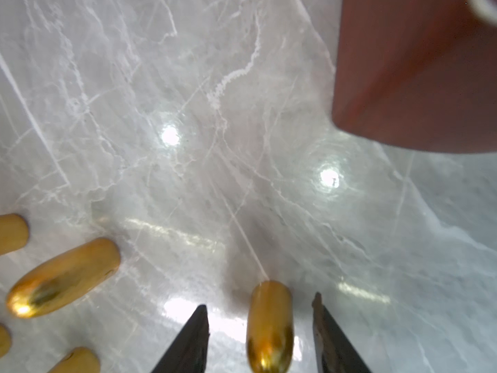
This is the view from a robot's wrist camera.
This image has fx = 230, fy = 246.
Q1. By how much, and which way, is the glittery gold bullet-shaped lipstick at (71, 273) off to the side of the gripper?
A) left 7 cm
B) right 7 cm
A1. A

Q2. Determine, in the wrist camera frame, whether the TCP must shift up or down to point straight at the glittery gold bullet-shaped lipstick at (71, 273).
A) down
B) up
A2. B

